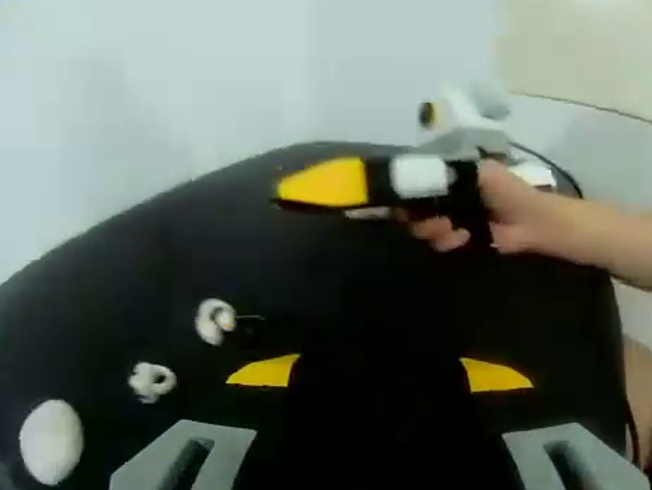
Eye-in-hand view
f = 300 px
farther from viewpoint the spot at pixel 195,402 vs the spot at pixel 422,45: the spot at pixel 422,45
distance from camera to the black mat seen at 344,257: 0.26m
the spot at pixel 334,156 z distance from camera: 0.60m
the spot at pixel 527,122 camera depth: 0.46m
